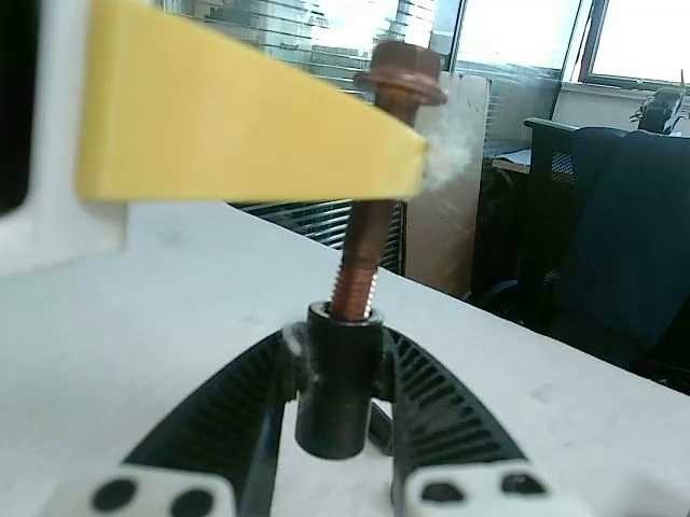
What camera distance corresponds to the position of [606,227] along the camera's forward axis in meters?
0.464

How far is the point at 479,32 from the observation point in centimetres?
149.2

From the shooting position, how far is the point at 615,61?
1.951 metres

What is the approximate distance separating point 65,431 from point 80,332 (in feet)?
0.378

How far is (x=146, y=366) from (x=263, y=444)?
0.305 metres

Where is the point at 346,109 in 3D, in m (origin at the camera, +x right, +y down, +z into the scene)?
(-0.001, -0.024, 0.076)

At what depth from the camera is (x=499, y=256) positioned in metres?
1.648

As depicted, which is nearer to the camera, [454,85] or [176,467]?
[176,467]

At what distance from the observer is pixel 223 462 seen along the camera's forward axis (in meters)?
0.083

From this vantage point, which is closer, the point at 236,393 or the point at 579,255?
the point at 236,393

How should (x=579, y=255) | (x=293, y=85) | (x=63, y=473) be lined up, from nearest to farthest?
(x=293, y=85), (x=63, y=473), (x=579, y=255)

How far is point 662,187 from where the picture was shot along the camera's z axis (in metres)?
0.432

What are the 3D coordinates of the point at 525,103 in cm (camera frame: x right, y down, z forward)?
(63.5, -58.0, 182.3)

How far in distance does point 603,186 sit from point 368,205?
424 mm

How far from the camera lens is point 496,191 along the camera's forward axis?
156.8cm

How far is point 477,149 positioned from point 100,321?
4.044 ft

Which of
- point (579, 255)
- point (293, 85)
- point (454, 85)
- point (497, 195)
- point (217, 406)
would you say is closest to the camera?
point (293, 85)

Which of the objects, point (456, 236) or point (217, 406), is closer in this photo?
point (217, 406)

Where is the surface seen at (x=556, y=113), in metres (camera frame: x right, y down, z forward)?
(0.829, -0.600, 2.012)

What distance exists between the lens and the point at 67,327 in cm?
39.3

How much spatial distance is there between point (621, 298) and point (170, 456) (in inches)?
18.25

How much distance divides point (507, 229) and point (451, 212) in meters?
0.352

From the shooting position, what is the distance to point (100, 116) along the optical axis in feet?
0.168
